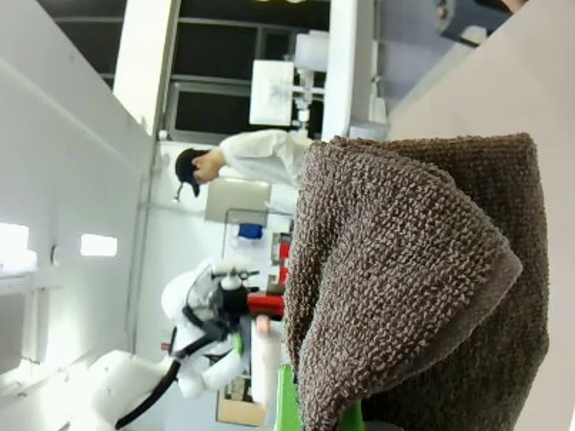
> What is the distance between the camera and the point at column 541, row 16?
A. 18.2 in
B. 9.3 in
A
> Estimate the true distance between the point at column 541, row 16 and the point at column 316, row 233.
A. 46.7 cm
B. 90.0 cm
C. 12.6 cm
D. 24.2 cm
A
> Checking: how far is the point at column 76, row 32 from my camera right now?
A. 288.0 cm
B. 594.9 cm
B
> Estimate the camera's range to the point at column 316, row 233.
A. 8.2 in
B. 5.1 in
B
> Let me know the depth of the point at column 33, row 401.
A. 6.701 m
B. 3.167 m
B
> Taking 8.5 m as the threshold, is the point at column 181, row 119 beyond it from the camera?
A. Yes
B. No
B
